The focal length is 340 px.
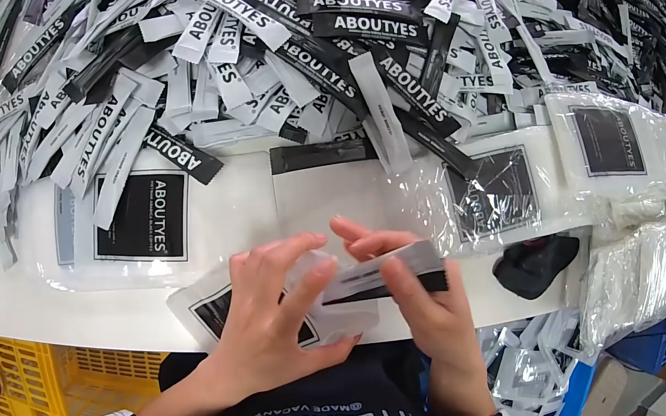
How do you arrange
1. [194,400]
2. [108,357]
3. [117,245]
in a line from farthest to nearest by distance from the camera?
[108,357] → [117,245] → [194,400]

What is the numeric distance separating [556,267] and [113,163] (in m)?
0.52

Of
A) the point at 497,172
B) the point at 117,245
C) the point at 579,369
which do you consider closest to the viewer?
the point at 117,245

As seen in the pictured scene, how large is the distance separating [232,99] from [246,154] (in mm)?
65

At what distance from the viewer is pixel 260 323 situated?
218 mm

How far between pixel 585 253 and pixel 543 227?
0.393 ft

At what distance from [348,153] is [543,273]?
279 mm

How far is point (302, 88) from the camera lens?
291 millimetres

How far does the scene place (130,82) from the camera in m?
0.26

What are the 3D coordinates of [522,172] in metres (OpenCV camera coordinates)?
(0.209, -0.043, 0.334)

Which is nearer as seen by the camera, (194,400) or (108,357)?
(194,400)

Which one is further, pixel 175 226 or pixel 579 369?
pixel 579 369

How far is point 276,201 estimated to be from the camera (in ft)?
1.10

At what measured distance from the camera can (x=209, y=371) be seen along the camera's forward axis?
24.1 centimetres

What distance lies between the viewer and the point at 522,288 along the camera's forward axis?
0.37 m

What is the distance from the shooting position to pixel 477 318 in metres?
0.39

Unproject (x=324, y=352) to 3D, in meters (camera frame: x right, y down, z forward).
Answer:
(-0.006, 0.112, 0.250)

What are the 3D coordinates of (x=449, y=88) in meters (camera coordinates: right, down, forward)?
(0.122, -0.126, 0.327)

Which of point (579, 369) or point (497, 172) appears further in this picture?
point (579, 369)

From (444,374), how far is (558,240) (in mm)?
237

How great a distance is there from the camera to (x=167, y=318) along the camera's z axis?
1.009 ft

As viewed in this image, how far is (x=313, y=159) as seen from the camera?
1.037 feet

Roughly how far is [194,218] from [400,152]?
0.21 metres
